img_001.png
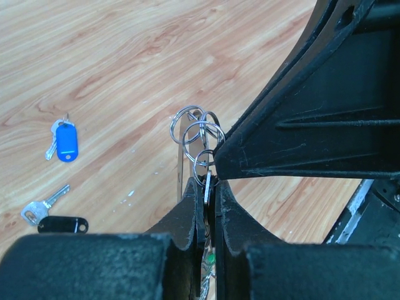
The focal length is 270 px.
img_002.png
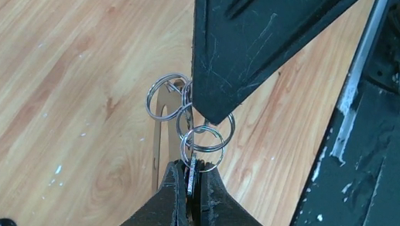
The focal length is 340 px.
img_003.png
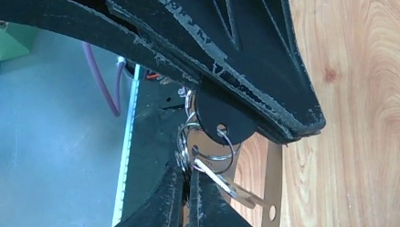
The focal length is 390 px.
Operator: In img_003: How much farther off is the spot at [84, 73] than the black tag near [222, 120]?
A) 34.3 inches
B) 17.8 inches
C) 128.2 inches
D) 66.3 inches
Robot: B) 17.8 inches
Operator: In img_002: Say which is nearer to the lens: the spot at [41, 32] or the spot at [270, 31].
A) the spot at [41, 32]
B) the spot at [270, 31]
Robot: B) the spot at [270, 31]
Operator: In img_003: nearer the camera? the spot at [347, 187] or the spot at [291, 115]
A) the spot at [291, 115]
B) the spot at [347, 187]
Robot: A) the spot at [291, 115]
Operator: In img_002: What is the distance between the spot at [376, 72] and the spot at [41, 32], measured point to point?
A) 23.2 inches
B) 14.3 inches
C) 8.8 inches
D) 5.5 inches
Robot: B) 14.3 inches
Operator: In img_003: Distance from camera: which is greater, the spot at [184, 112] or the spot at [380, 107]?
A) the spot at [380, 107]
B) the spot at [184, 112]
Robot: B) the spot at [184, 112]
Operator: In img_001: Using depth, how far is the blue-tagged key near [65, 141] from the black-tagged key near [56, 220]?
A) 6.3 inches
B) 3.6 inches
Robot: B) 3.6 inches
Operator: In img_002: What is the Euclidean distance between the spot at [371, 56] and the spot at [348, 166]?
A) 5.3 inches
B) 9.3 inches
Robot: A) 5.3 inches
